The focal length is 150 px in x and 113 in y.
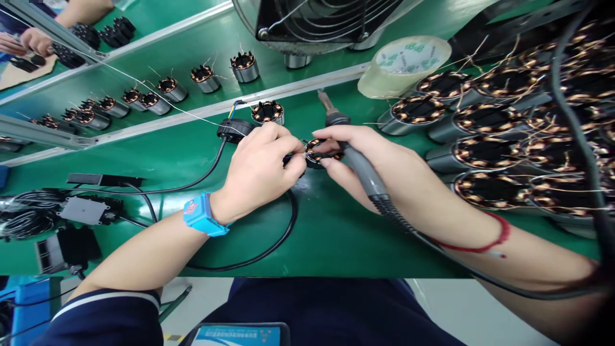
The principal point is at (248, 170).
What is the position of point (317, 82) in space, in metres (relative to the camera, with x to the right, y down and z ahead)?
(0.132, -0.222, 0.284)

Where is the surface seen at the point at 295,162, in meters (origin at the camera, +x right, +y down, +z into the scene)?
(0.051, -0.011, 0.161)

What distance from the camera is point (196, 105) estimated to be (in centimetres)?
38.2

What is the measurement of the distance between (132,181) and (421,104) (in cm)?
52.8

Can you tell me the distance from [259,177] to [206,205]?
0.07m

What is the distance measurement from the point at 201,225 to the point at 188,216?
0.02 m

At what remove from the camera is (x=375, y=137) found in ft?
0.39

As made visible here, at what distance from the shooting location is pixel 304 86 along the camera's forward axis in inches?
11.22

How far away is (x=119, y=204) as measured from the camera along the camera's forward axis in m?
0.32

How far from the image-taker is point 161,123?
370 millimetres

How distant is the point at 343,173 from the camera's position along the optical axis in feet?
0.48

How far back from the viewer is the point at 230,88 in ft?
1.16

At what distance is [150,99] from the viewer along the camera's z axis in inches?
13.94

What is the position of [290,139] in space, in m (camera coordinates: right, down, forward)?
(0.042, -0.041, 0.149)

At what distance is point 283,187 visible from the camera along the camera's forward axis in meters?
0.15
